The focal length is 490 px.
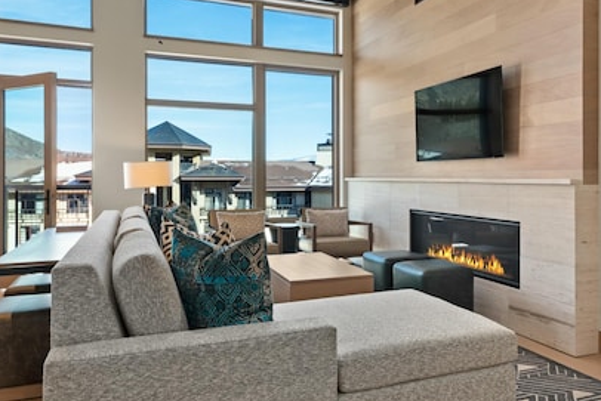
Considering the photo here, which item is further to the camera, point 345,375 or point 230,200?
point 230,200

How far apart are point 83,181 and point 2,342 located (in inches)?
120

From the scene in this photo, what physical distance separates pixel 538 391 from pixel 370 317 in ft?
3.63

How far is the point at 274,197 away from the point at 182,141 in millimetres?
1320

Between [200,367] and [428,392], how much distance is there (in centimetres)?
93

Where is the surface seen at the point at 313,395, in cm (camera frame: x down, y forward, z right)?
(71, 183, 5)

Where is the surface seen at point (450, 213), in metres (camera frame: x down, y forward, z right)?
(0.11, 4.25, 1.34)

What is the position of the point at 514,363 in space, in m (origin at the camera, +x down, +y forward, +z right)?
(0.72, 2.15, 0.95)

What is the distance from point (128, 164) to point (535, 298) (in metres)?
3.73

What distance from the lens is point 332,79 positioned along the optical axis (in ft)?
21.1

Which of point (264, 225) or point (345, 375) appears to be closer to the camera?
point (345, 375)

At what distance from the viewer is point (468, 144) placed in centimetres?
409

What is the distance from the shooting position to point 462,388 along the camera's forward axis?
2.05 meters

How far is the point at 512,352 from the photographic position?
212 centimetres

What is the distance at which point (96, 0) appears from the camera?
17.2 ft

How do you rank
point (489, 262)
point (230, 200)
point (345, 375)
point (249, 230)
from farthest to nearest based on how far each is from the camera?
point (230, 200), point (249, 230), point (489, 262), point (345, 375)

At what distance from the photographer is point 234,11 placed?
5.87 m

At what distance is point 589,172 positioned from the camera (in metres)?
3.16

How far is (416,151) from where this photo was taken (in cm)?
490

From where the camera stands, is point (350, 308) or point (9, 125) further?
point (9, 125)

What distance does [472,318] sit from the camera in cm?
226

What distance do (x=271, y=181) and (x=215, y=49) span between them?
1.74 meters

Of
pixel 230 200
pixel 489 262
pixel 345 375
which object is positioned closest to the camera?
pixel 345 375
